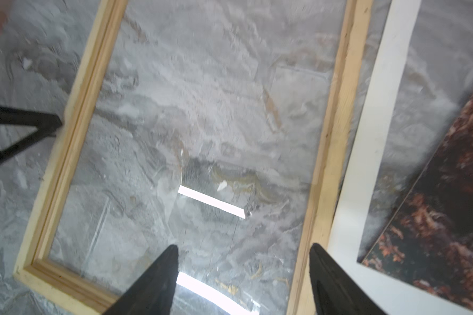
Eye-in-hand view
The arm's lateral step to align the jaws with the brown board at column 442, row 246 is 164 millimeters right.
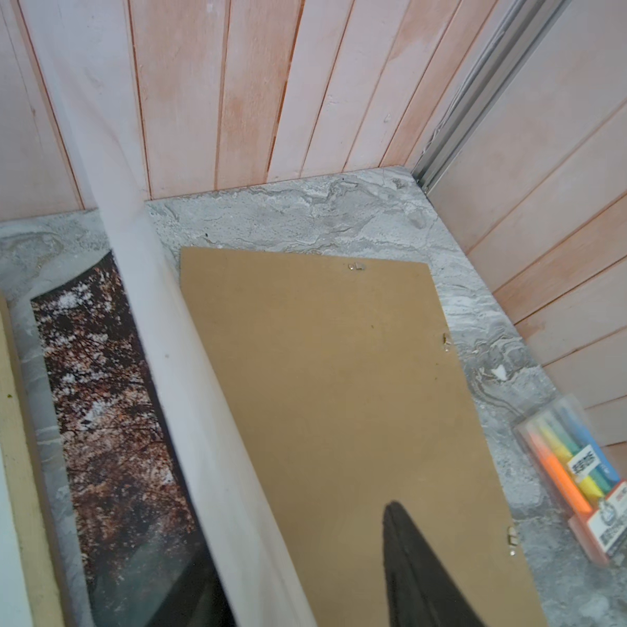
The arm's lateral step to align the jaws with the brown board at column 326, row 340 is 20 millimeters right.
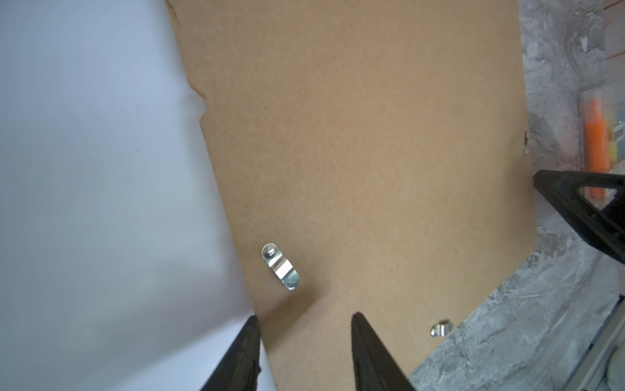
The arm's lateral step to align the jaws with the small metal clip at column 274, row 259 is 14 millimeters left.
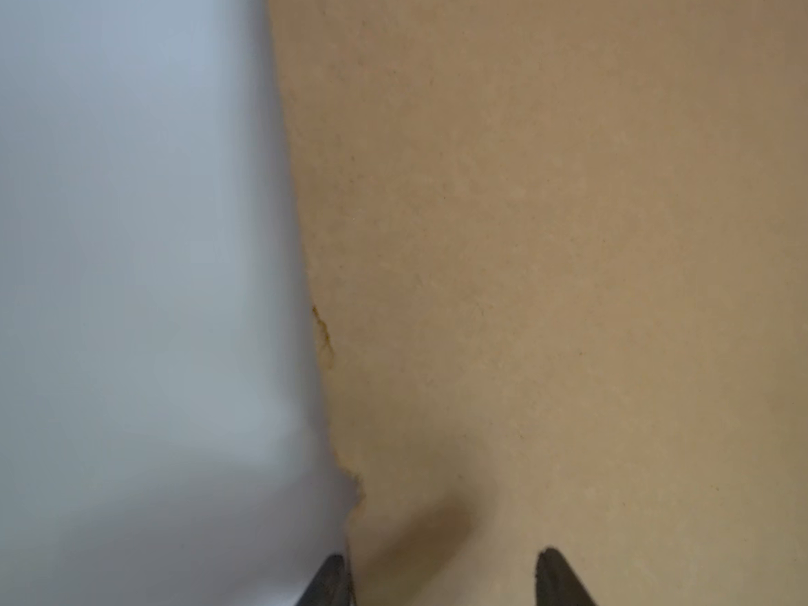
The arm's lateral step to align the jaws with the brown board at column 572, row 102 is 40 millimeters right.
